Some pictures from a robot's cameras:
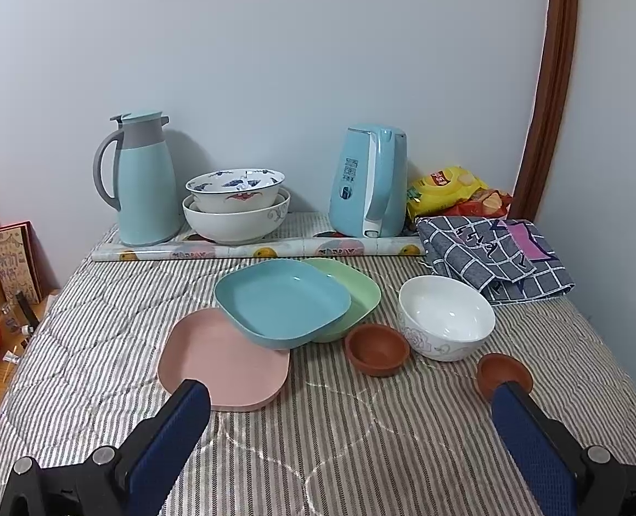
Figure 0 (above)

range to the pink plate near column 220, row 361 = 360 mm.
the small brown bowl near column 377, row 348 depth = 382 mm.
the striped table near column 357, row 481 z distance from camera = 247 mm.
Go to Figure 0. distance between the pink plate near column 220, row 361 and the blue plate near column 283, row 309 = 98 mm.
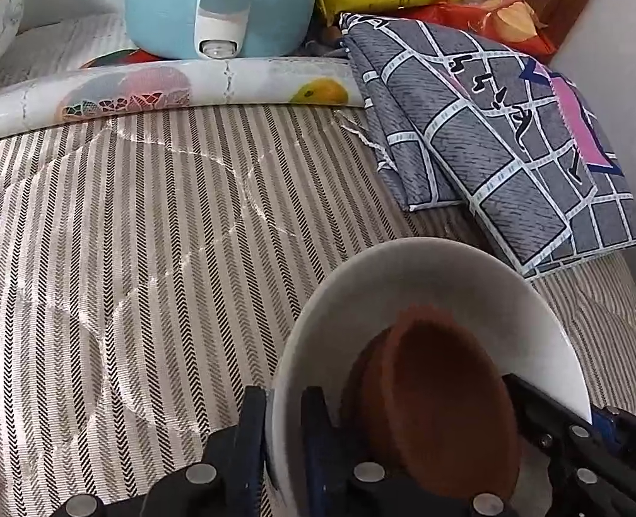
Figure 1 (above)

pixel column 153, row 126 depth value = 205 mm.
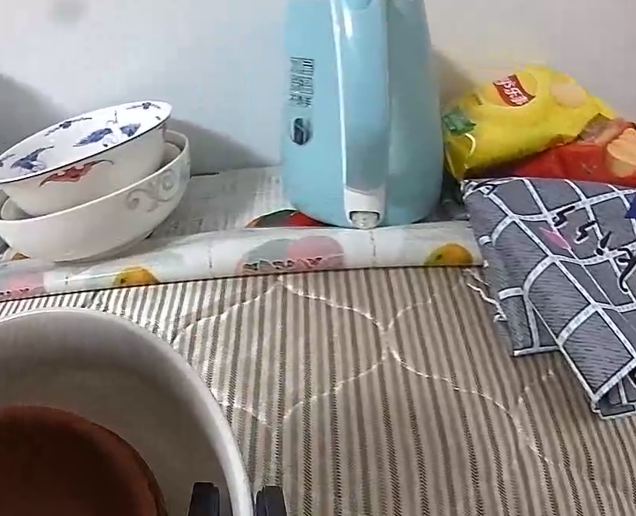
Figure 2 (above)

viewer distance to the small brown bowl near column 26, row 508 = 98 mm.
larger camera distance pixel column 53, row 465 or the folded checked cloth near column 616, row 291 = The folded checked cloth near column 616, row 291.
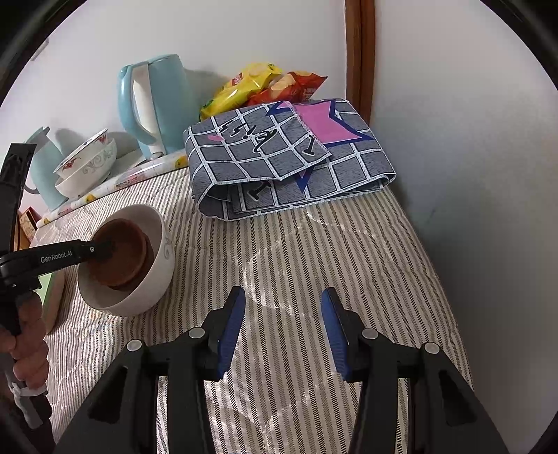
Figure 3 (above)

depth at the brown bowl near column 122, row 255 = 177 mm.
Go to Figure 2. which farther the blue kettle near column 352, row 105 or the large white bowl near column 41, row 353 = The blue kettle.
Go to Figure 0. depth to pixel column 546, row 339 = 405 mm.
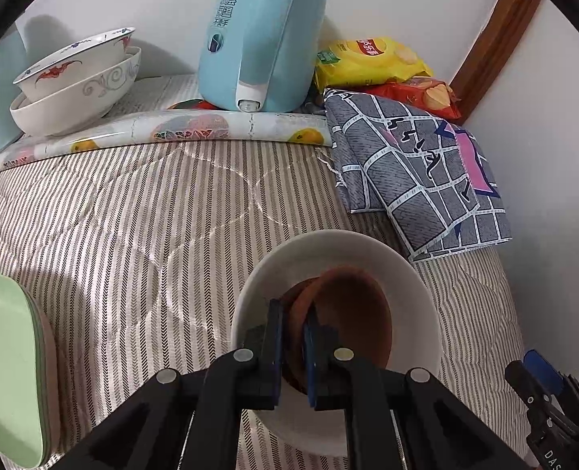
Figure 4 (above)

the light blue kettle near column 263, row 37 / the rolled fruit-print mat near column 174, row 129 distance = 122 mm.
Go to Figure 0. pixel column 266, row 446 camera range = 277 mm.
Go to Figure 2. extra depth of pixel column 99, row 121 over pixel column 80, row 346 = 341 mm.
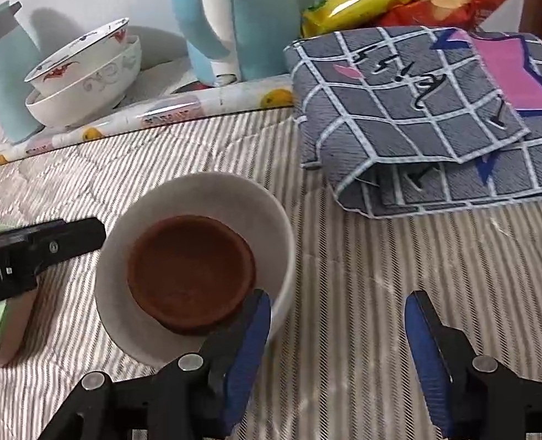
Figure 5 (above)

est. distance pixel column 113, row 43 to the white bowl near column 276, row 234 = 375 mm.
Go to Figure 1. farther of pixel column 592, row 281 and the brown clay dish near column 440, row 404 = Pixel column 592, row 281.
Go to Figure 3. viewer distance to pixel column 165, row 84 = 259 mm.
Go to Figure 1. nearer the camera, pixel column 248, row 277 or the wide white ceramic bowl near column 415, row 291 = The wide white ceramic bowl near column 415, row 291.
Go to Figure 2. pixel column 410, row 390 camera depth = 288 mm.
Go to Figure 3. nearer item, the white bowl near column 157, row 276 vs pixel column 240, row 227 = The white bowl near column 157, row 276.
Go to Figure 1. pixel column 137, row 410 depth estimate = 126 mm.
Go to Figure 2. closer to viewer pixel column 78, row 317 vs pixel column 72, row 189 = Pixel column 78, row 317.
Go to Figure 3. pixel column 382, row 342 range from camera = 70 mm.
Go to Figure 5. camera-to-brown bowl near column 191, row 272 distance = 196 mm.
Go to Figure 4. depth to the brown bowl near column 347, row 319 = 128 mm.
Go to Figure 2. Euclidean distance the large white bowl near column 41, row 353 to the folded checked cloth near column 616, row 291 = 350 mm.
